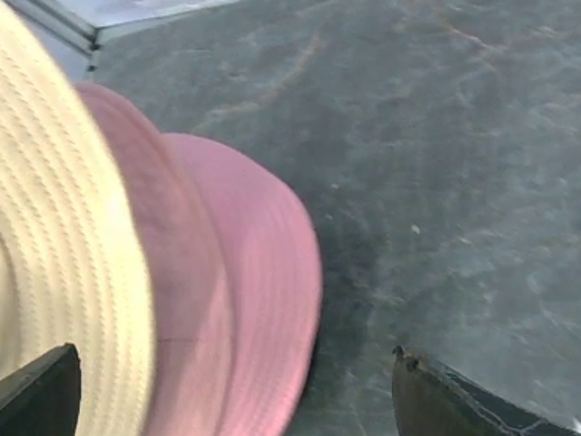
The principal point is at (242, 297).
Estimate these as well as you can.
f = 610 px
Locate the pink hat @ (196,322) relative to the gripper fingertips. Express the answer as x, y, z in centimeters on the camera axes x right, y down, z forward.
(-2.1, -0.4, 14.9)

